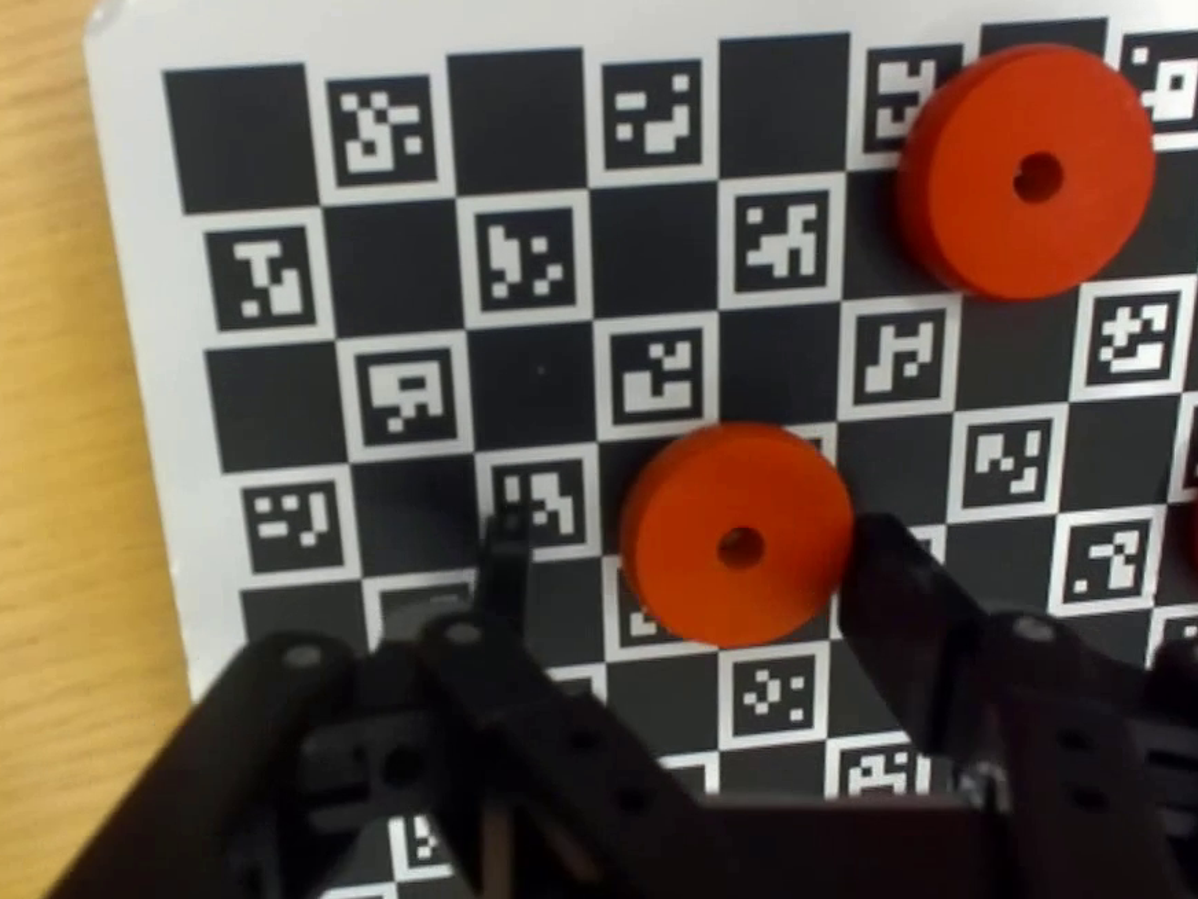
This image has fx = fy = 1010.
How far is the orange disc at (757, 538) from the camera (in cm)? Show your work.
Real size ~ 3.7 cm
Edge pixels: (624, 509), (847, 558)
Size in the image = sqrt((847 - 624)**2 + (558 - 509)**2) = 228 px
Depth = focal length * real size / size in the image = 1010 * 3.7 / 228 = 16.4 cm
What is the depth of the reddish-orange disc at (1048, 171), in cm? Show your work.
Real size ~ 3.7 cm
Edge pixels: (899, 171), (1153, 171)
Size in the image = 1153 - 899 = 254 px
Depth = focal length * real size / size in the image = 1010 * 3.7 / 254 = 14.7 cm
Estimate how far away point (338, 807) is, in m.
0.114
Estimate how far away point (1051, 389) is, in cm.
16.8
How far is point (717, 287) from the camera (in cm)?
15.8
